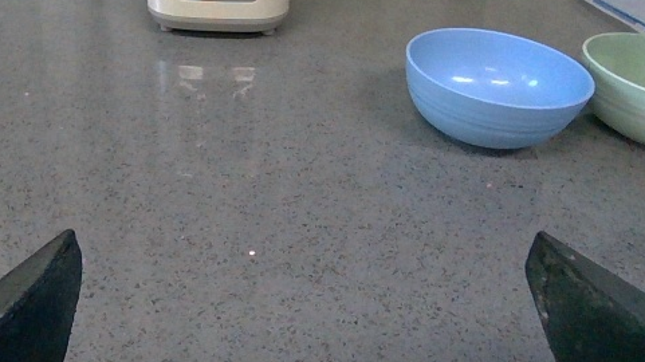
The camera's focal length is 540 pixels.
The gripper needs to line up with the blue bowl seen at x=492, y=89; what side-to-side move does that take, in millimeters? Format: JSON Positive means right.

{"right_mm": 205}

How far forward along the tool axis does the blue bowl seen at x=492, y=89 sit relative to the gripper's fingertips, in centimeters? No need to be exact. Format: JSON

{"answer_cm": 35}

